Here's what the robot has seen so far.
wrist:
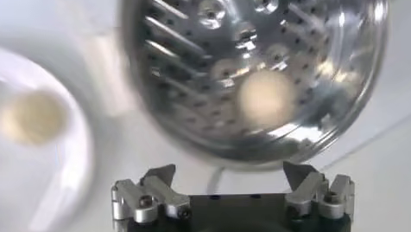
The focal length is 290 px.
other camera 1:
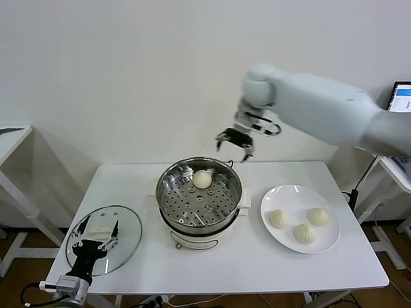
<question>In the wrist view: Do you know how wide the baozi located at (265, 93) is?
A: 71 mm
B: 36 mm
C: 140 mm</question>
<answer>A</answer>
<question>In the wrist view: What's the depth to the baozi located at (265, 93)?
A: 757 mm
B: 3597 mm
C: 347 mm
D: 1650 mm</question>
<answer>C</answer>
